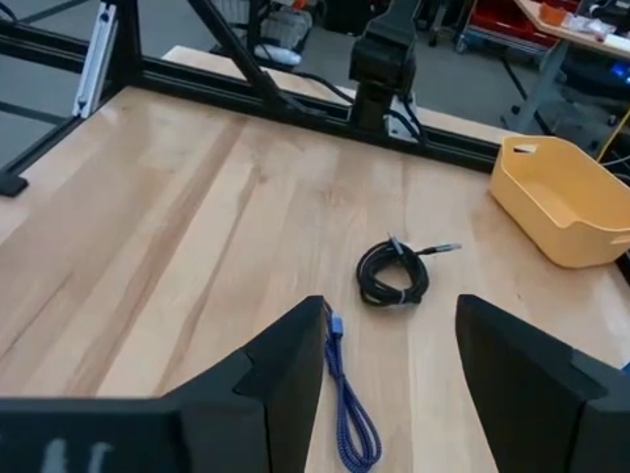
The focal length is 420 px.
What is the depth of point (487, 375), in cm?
8.6
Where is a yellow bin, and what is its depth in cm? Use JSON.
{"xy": [546, 171], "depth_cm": 62.8}
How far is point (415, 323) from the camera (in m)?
0.400
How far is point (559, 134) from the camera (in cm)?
298.4
